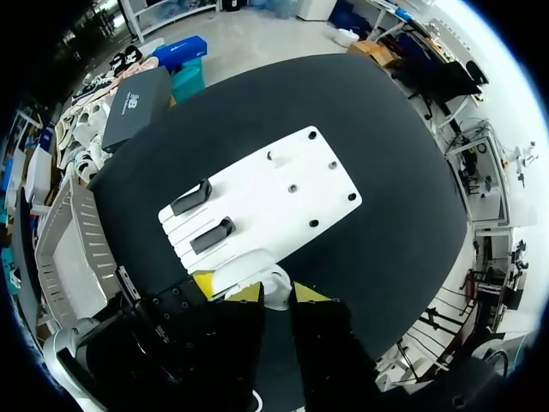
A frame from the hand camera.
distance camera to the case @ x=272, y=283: 103mm
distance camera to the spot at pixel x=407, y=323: 296mm
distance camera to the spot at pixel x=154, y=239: 242mm
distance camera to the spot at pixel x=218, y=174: 256mm
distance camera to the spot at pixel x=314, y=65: 311mm
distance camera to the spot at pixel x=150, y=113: 380mm
